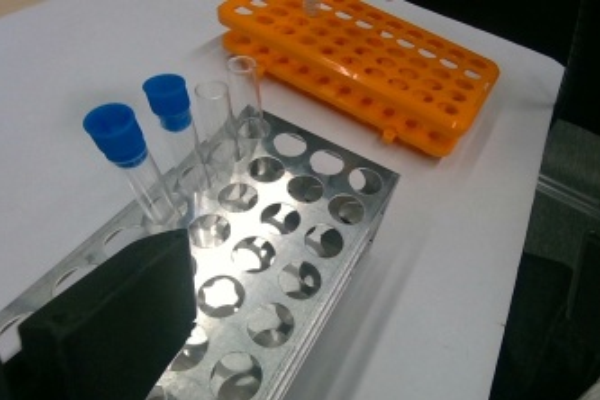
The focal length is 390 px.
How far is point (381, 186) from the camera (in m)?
0.21
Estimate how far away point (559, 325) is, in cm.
38.3
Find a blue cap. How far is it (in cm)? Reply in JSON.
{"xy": [110, 125], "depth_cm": 13.4}
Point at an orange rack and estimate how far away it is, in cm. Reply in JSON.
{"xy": [400, 76], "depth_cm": 32.7}
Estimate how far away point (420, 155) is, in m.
0.34
